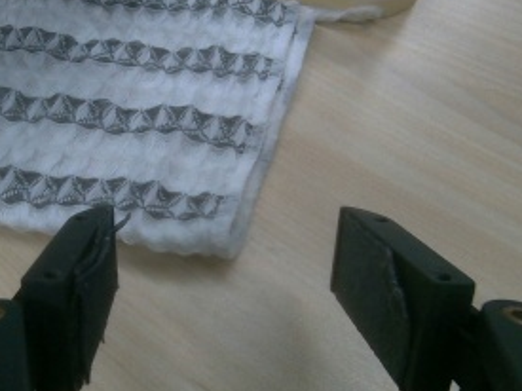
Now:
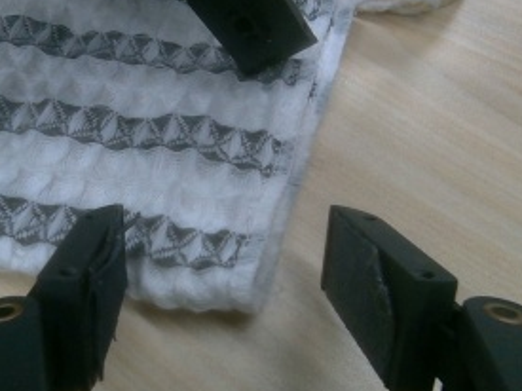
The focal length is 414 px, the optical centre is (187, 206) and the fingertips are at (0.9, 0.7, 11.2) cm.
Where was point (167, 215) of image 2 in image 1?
[158, 180]
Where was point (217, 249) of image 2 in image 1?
[199, 207]
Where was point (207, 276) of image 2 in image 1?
[192, 225]
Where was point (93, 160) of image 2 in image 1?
[96, 142]
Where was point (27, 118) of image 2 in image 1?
[40, 110]
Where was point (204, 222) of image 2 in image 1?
[188, 187]
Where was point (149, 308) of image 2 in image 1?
[142, 251]
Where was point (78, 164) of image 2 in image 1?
[84, 145]
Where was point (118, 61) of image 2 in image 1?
[116, 64]
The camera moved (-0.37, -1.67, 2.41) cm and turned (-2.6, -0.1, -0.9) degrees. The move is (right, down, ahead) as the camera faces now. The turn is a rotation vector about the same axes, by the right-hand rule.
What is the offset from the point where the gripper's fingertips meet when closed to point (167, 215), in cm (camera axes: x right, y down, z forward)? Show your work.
In image 1: (158, 180)
Lens distortion: small
With the camera's turn undone = (158, 180) rotated by (2.6, 0.1, 0.9) degrees = (159, 161)
Disparity in y = 161 - 215 = -54 px
Pixels from centre = 161 - 206 = -45 px
Depth = (focal length × move down - pixels from centre × move ahead) / disparity = (414 × (-1.67) - (-45) × 2.41) / (-54) = (-691.38 - (-108.45)) / (-54) = -582.93 / (-54) = 10.8 cm
Right of the camera = (x - centre x) × depth / focal length = (167 - 187) × 10.8 / 414 = -0.5 cm
Down from the camera = (y - centre y) × depth / focal length = (215 - 206) × 10.8 / 414 = 0.2 cm
From the fingertips = (right, down, depth) - fingertips = (-0.5, 0.2, 10.8) - (0.9, 0.7, 11.2) = (-1.4, -0.5, -0.4) cm
Between the fingers? yes
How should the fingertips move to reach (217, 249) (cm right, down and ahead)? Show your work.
In image 1: (199, 207)
Lens distortion: small
With the camera's turn undone = (199, 207) rotated by (2.6, 0.1, 0.9) degrees = (200, 188)
Disparity in y = 188 - 249 = -61 px
Pixels from centre = 188 - 206 = -18 px
Depth = (focal length × move down - pixels from centre × move ahead) / disparity = (414 × (-1.67) - (-18) × 2.41) / (-61) = (-691.38 - (-43.38)) / (-61) = -648 / (-61) = 10.6 cm
Right of the camera = (x - centre x) × depth / focal length = (217 - 187) × 10.6 / 414 = 0.8 cm
Down from the camera = (y - centre y) × depth / focal length = (249 - 206) × 10.6 / 414 = 1.1 cm
From the fingertips = (right, down, depth) - fingertips = (0.8, 1.1, 10.6) - (0.9, 0.7, 11.2) = (-0.1, 0.4, -0.6) cm
Between the fingers? yes
